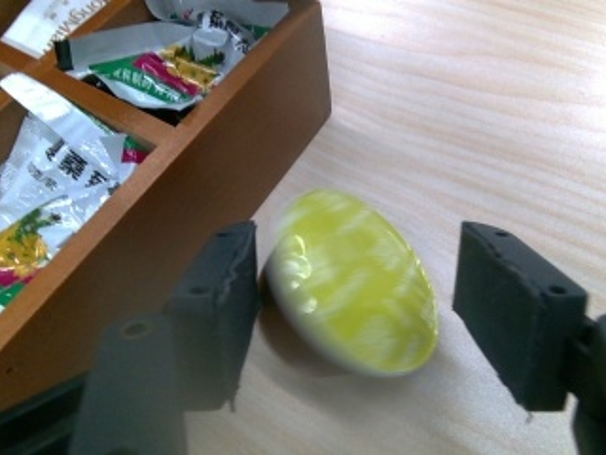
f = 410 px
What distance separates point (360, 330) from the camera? It's about 3.3 in away.
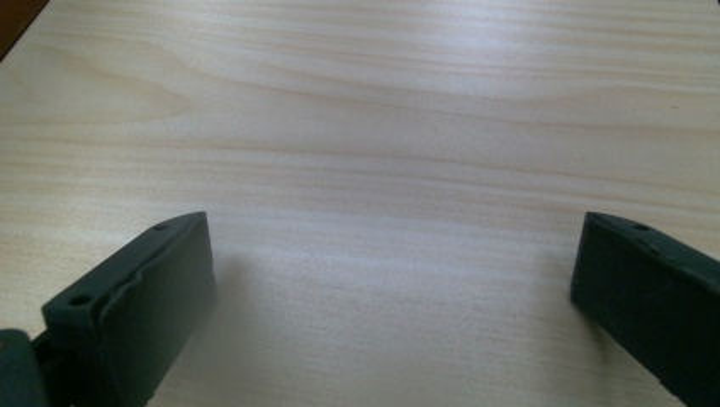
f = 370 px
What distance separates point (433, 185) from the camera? It's about 4.4 in away.
